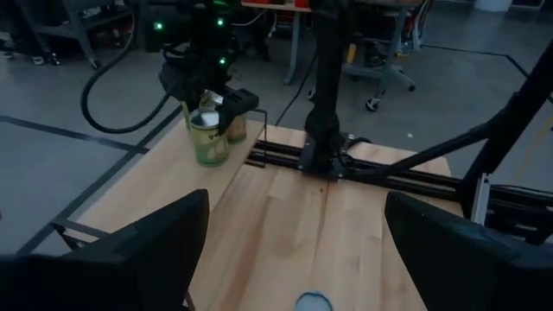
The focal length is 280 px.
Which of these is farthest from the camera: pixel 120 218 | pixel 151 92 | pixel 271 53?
pixel 271 53

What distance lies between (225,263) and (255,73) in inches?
115.30

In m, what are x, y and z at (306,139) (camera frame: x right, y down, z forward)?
(0.088, -0.058, 0.876)

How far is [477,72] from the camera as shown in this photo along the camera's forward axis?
3.54m

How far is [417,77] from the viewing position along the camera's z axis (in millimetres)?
3335

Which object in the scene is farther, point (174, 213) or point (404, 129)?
point (404, 129)

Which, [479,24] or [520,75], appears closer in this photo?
[520,75]

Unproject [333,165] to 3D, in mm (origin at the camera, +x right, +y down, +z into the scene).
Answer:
(148, 20, 759)

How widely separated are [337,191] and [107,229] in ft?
1.67

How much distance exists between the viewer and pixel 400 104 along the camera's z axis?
281.9 centimetres

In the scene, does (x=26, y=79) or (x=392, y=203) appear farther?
(x=26, y=79)

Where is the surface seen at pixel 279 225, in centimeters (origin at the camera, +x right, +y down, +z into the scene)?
(0.3, 15.4, 63.5)

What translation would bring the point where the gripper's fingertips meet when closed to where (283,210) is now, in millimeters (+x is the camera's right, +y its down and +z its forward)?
(3, 106, 561)

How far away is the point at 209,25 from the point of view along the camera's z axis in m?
0.40

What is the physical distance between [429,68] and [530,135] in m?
1.47

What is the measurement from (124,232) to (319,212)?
62.4 cm

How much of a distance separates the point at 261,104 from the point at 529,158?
2.23 m

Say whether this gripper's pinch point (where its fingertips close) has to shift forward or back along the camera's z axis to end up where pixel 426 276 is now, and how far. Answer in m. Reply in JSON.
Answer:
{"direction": "back", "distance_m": 0.025}

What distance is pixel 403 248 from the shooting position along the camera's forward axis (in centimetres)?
9.6

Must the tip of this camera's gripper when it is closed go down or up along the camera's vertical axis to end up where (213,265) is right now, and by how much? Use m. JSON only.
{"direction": "down", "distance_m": 0.195}

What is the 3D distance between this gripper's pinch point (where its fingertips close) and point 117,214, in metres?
0.45

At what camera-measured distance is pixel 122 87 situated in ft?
9.62

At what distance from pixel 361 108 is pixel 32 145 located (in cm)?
282.7

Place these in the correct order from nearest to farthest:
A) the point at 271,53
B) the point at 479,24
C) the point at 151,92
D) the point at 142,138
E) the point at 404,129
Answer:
the point at 142,138, the point at 404,129, the point at 151,92, the point at 271,53, the point at 479,24

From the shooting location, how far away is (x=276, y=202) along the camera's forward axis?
2.253 feet

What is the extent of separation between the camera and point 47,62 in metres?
3.31

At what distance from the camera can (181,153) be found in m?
0.58
